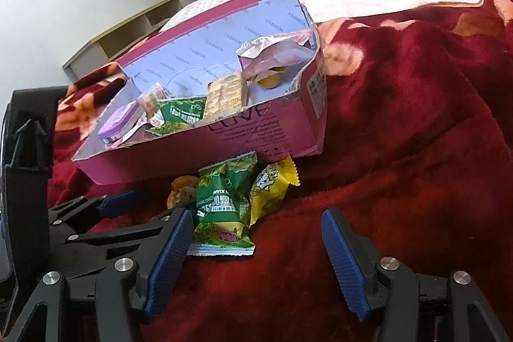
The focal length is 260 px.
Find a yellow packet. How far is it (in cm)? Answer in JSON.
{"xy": [270, 185], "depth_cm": 16.2}
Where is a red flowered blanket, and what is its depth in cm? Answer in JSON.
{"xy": [428, 157], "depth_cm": 11.2}
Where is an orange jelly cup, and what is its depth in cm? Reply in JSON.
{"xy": [181, 191], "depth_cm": 19.7}
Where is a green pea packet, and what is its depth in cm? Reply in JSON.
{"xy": [220, 204], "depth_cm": 16.0}
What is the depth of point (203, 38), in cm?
30.1
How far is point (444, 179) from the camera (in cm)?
9.7
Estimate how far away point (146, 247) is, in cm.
8.5
